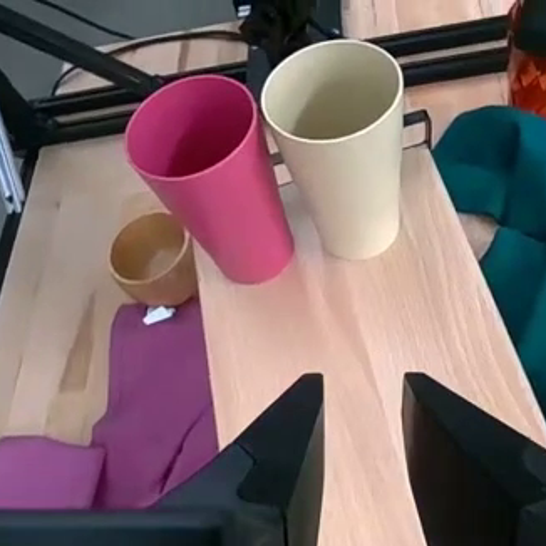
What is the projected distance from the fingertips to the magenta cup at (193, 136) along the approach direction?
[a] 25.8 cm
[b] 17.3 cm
a
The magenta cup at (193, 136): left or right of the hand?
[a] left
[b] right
a
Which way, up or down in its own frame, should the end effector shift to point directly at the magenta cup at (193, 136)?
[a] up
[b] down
a
